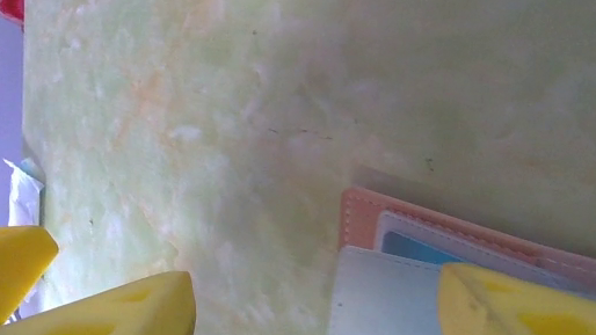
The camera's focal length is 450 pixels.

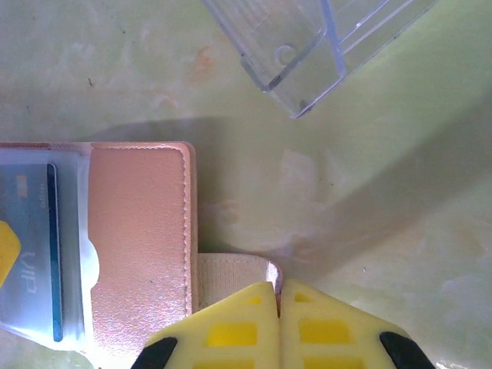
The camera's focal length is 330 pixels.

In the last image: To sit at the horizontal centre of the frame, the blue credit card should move right.
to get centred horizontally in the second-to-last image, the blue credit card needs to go left.
